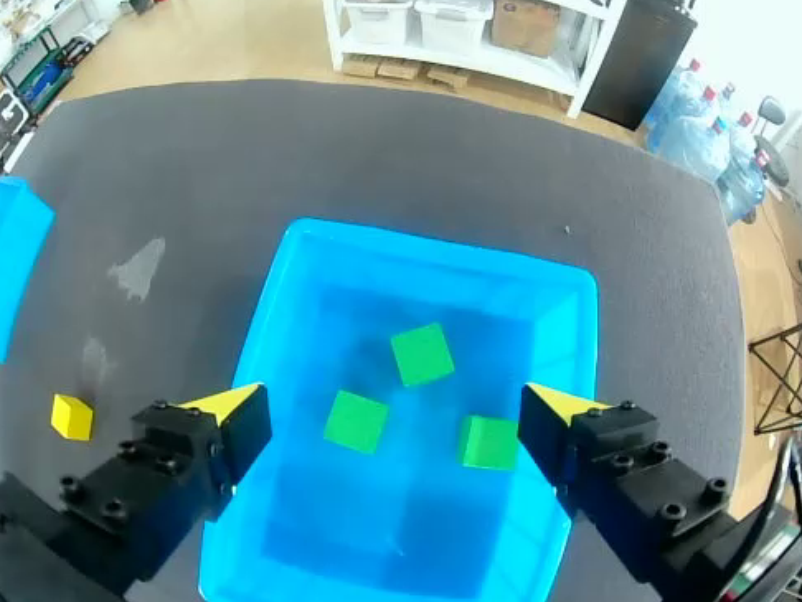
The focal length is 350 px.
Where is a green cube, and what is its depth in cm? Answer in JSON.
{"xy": [423, 357], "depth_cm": 18.6}
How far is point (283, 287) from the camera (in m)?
0.172
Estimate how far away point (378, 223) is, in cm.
26.2
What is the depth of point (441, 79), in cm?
133.2
